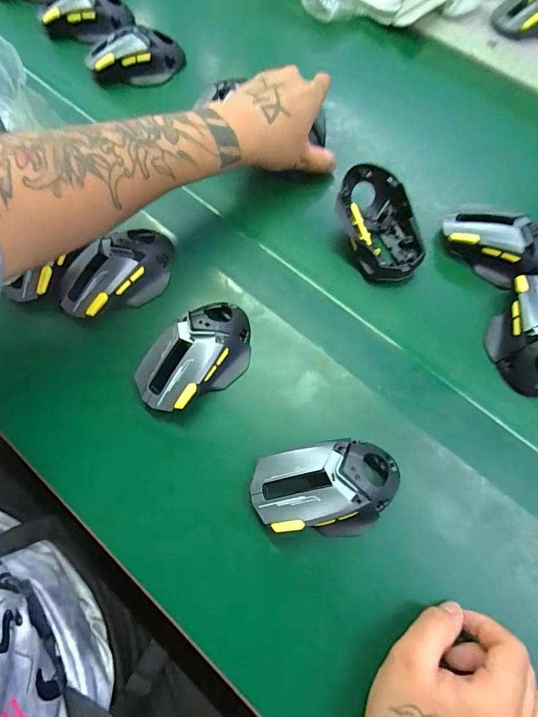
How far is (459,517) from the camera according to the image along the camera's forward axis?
331 millimetres

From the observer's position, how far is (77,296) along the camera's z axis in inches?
15.31

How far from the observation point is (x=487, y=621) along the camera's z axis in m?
0.28

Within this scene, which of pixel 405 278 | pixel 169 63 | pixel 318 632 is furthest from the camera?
pixel 169 63

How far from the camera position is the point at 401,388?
0.37 meters

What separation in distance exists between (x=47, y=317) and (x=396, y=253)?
355 millimetres

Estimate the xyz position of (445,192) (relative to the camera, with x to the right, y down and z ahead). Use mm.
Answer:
(313, -293, 736)

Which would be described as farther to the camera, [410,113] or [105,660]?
[410,113]

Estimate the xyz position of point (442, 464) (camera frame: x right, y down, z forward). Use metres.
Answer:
(0.146, 0.090, 0.345)

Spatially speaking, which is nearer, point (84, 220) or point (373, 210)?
point (84, 220)

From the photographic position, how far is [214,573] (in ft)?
1.07

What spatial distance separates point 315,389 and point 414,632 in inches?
7.69

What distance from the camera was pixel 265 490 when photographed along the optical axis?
0.33 meters

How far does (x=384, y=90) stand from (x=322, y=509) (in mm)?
607

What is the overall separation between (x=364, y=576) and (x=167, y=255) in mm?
342

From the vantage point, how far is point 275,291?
411 mm

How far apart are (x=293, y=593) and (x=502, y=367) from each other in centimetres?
26.8

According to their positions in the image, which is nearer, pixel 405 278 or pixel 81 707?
pixel 81 707

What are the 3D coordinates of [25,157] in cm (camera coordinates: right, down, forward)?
(-16.1, -13.2, 27.7)

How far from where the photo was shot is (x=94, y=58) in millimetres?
499

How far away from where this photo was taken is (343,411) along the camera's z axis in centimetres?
36.5

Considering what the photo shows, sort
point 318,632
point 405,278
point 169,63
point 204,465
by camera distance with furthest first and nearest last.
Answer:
point 169,63 > point 405,278 > point 204,465 > point 318,632

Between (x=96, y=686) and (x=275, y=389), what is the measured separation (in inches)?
11.49
